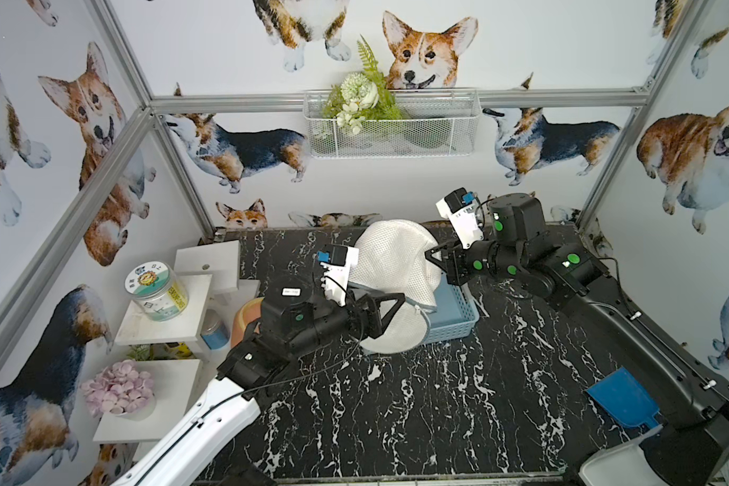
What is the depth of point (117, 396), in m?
0.629
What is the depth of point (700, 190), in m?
0.842
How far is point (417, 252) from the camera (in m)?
0.710
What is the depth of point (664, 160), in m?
0.940
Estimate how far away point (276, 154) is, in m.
1.075
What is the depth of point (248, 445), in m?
0.833
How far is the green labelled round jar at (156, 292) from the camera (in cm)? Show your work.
True size ≈ 9.9 cm
Edge pixels: (136, 311), (175, 272)
Size in the image = √((175 - 136)² + (311 - 272)²) = 55 px
Focal length ≈ 390 px
Distance = focal length × true size / size in the image = 390 × 9.9 / 55 = 70.2 cm
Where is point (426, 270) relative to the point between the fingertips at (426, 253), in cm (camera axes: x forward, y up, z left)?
0.8, -3.1, -0.1
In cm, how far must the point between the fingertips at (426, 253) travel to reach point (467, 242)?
11.1
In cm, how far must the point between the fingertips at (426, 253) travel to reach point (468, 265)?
11.1
